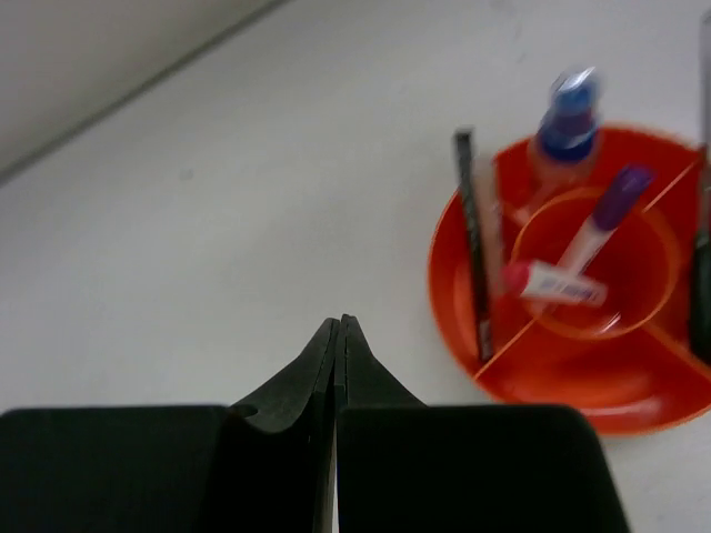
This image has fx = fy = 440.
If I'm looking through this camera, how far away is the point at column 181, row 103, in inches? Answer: 17.8
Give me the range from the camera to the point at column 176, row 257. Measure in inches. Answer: 16.5
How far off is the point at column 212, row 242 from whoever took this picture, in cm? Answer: 40.6
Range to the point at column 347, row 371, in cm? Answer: 9.5
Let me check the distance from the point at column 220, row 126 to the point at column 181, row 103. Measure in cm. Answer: 6.4
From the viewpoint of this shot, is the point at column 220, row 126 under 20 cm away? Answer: No
